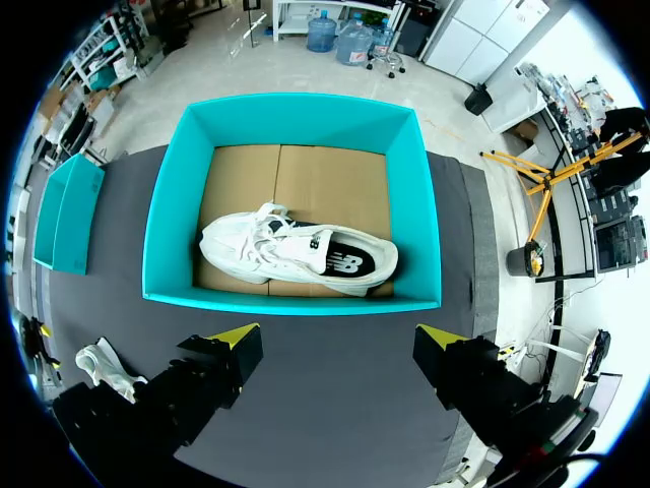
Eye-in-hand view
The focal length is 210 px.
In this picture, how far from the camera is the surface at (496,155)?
roughly 149.4 cm
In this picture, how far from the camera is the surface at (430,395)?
roughly 34.6 cm
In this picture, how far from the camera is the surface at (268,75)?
roughly 128.4 cm
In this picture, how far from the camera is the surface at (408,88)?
roughly 148.5 cm
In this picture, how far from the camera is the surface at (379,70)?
roughly 147.7 cm
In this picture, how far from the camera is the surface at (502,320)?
roughly 126.9 cm
